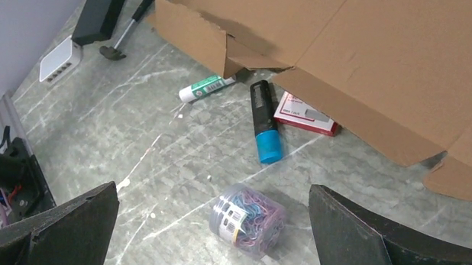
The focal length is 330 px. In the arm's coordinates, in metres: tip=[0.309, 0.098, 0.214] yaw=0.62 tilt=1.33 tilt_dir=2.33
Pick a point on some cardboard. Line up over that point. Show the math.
Cardboard: at (405, 47)
Spot straight below the gripper: (329, 249)
Gap right in the image: about 0.102 m
Gap up in the image: about 0.193 m
Image right, in the arm's axes = (cos(yaw), sin(yaw)) = (cos(0.62), sin(0.62)) = (0.814, 0.581)
Image up, in the arm's axes = (-sin(yaw), cos(yaw)) = (-0.581, 0.814)
Move = gap right * image right + gap up * image up = 0.102 * (0.814, 0.581) + 0.193 * (-0.581, 0.814) = (-0.029, 0.216) m
Goal = tip + move = (0.309, 0.098) + (-0.029, 0.216) = (0.280, 0.314) m
Distance to move = sqrt((-0.029)^2 + 0.216^2) = 0.218 m
Lined up before moving (within 0.02 m)? 0.218 >= 0.02, so no
